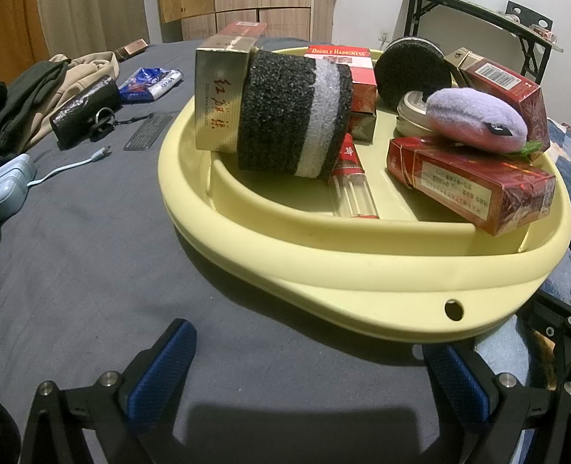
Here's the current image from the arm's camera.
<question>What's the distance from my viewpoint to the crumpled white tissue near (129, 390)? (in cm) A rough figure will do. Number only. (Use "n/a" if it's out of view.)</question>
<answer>n/a</answer>
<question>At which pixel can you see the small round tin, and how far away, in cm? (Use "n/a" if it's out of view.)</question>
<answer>(411, 109), 14 cm</answer>
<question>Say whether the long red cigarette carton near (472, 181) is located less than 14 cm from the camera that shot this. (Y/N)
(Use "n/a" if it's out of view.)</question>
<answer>Y</answer>
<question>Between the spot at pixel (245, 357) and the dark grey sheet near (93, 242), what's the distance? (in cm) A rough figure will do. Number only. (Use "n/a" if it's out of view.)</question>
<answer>11</answer>
